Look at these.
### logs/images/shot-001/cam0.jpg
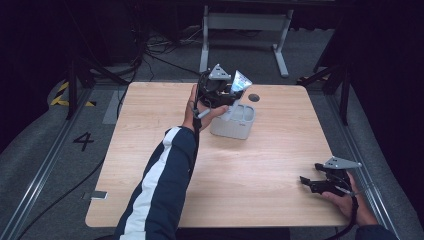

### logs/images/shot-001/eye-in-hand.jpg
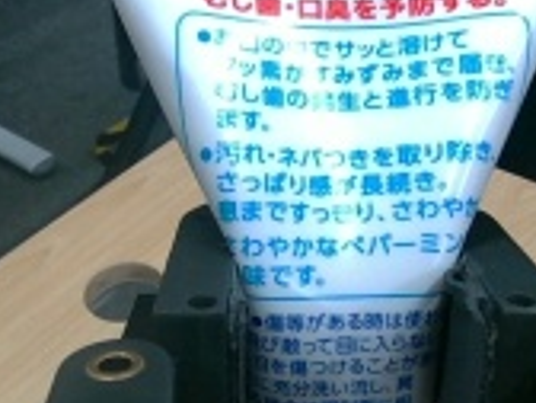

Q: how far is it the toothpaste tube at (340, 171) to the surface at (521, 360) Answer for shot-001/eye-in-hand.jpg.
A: About 3.2 cm
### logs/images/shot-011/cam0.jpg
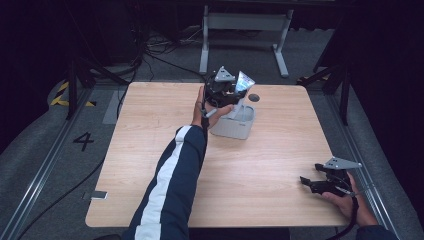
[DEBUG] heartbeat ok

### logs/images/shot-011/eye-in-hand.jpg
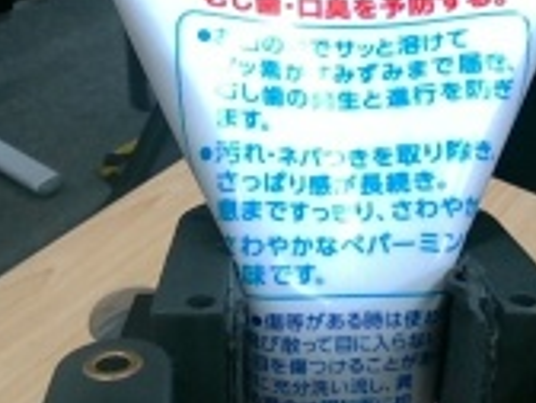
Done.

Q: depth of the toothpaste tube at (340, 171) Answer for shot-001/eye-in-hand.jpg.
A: About 8.9 cm
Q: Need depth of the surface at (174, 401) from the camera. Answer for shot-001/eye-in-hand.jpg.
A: About 6.9 cm
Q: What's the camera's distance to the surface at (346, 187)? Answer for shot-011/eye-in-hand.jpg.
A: About 8.9 cm
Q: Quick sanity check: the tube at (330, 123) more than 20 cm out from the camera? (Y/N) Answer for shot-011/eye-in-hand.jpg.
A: N
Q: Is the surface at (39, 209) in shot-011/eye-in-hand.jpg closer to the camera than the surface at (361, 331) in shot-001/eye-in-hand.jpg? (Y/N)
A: N
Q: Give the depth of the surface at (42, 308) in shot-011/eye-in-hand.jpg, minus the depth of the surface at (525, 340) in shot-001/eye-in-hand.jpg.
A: 30.7 cm
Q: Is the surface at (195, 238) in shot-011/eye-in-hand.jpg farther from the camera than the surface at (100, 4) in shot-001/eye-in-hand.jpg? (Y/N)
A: N
